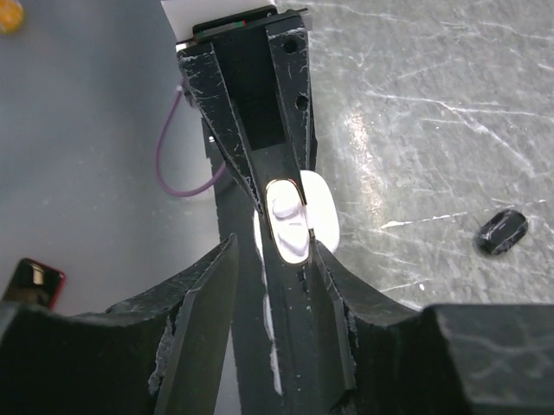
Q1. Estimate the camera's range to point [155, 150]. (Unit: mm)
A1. 502

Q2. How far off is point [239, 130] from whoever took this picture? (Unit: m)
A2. 0.207

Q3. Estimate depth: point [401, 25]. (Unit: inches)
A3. 20.2

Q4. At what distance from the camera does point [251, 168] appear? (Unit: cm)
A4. 21.3

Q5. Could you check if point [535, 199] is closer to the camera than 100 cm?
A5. Yes

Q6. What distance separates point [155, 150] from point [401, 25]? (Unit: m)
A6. 0.416

